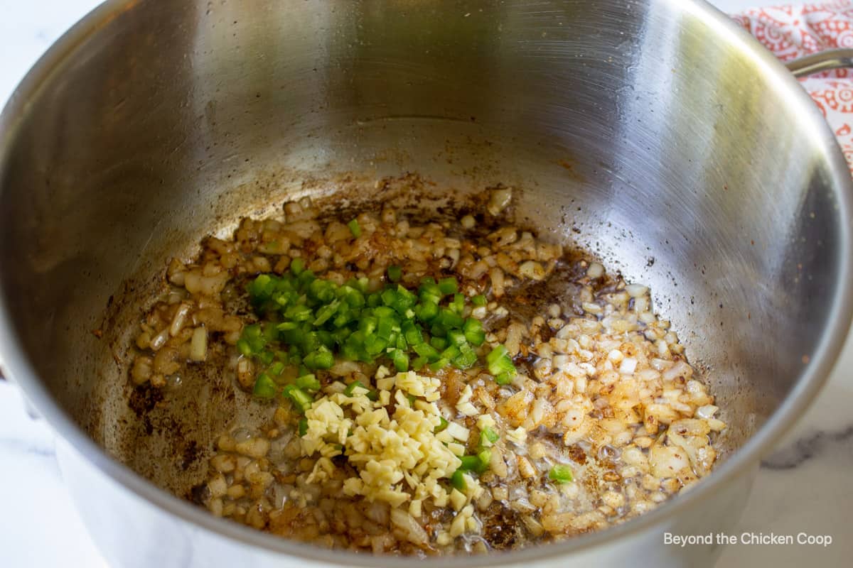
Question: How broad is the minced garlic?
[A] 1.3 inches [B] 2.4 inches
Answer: [B]

